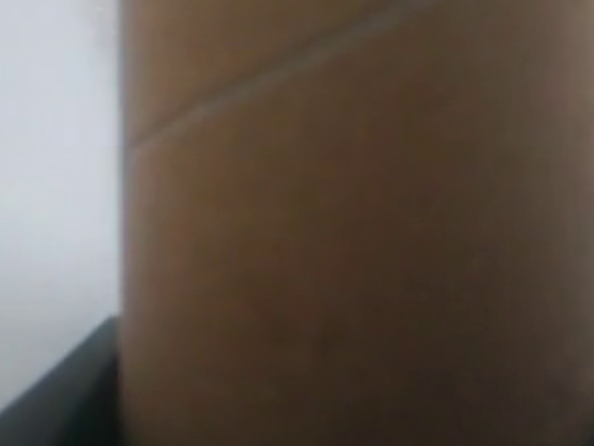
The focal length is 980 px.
Input: depth of the surface at (509, 20)
A: 0.076 m B: 0.181 m C: 0.049 m D: 0.117 m
Output: A
Input: Depth ordering question: the surface at (292, 170) in front of the surface at (56, 42) relative to the camera?
A: Yes B: No
Output: A
Input: How far does the camera sit from the surface at (557, 391)?
A: 0.183 m B: 0.047 m C: 0.093 m
Output: C
Input: So how far away from us is the surface at (232, 231) in this picture?
A: 0.141 m B: 0.084 m
Output: B
Input: Work out how far the surface at (509, 20) is from the surface at (56, 42).
A: 0.210 m B: 0.326 m
Output: A
Input: Estimate how far the surface at (232, 231) lies from the surface at (292, 170) in the physical scene.
Output: 0.008 m
Input: From this vantage point, how far off is the surface at (519, 82)?
A: 0.018 m B: 0.037 m C: 0.078 m D: 0.009 m
Output: C
Input: Based on this photo, what's the distance between the surface at (519, 82) and the surface at (186, 349)?
A: 0.039 m B: 0.076 m
Output: A
